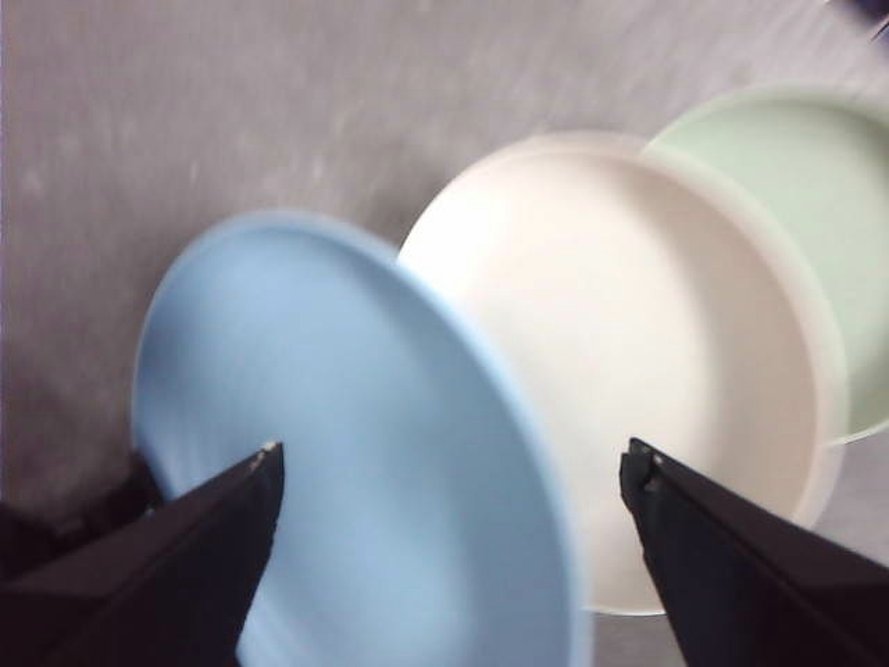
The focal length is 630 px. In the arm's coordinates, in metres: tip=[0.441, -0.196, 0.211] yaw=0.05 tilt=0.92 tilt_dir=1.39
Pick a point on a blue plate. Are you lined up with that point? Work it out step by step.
Blue plate: at (421, 555)
Going straight down, the gripper lands at: (366, 560)
Offset right in the image ≈ 0.015 m
Offset up in the image ≈ -0.001 m
Image right, in the arm's axes = (cos(yaw), sin(yaw)) = (cos(0.05), sin(0.05)) = (0.999, 0.050)
Image up, in the arm's axes = (-sin(yaw), cos(yaw)) = (-0.050, 0.999)
Move = offset right × image right + offset up × image up = 0.015 × (0.999, 0.050) + (-0.001) × (-0.050, 0.999) = (0.015, 0.000) m
Goal = tip + move = (0.441, -0.196) + (0.015, 0.000) = (0.456, -0.196) m
Distance to move = √(0.015² + 0.000²) = 0.015 m
Lined up (within 0.02 m)? 0.015 < 0.02, so yes
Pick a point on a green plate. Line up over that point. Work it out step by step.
Green plate: at (807, 153)
Going straight down, the gripper lands at: (366, 560)
Offset right in the image ≈ 0.227 m
Offset up in the image ≈ 0.221 m
Image right, in the arm's axes = (cos(yaw), sin(yaw)) = (cos(0.05), sin(0.05)) = (0.999, 0.050)
Image up, in the arm's axes = (-sin(yaw), cos(yaw)) = (-0.050, 0.999)
Move = offset right × image right + offset up × image up = 0.227 × (0.999, 0.050) + 0.221 × (-0.050, 0.999) = (0.216, 0.232) m
Goal = tip + move = (0.441, -0.196) + (0.216, 0.232) = (0.657, 0.036) m
Distance to move = √(0.216² + 0.232²) = 0.317 m
Already lined up (within 0.02 m)? 0.317 ≥ 0.02, so no
